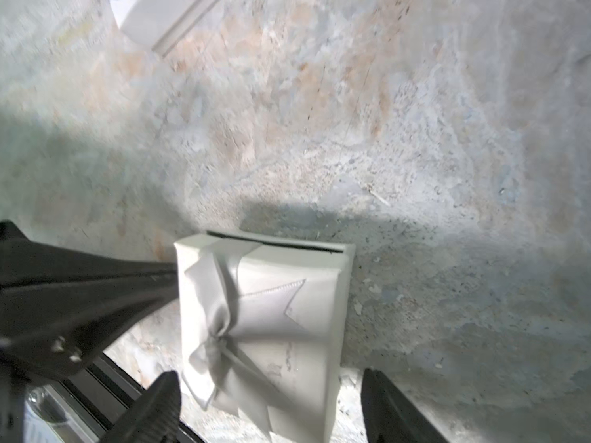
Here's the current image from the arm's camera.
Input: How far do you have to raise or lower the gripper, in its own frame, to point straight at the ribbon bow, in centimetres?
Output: up: 1.1
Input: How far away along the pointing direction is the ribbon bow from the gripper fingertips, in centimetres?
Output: 2.1
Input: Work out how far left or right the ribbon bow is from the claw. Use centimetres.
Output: left: 0.7
